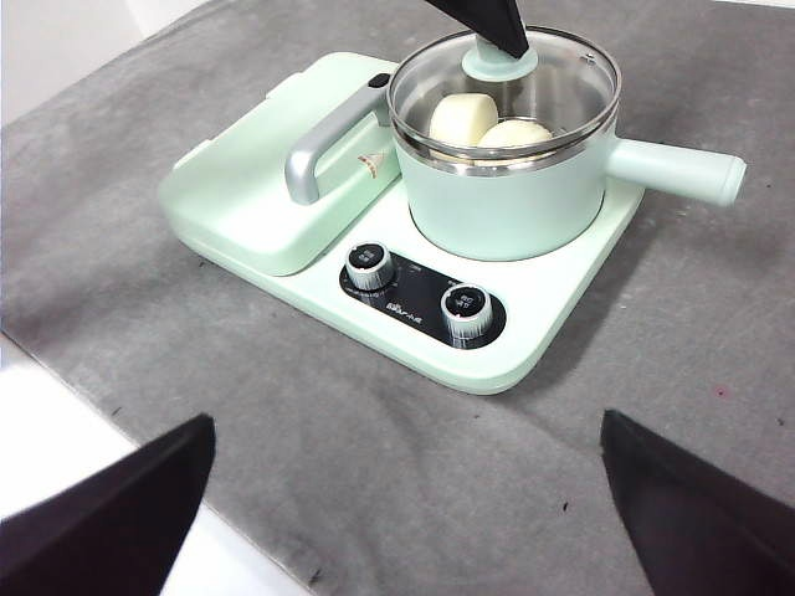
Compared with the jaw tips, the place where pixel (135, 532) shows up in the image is lower.
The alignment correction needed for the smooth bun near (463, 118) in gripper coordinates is 4 cm right and 5 cm up.
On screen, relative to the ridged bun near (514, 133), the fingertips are lower.
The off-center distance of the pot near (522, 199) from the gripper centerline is 7 cm right.
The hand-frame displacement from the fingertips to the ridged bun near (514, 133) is 8 cm right, 4 cm up and 30 cm forward.
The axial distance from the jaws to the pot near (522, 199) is 25 cm.
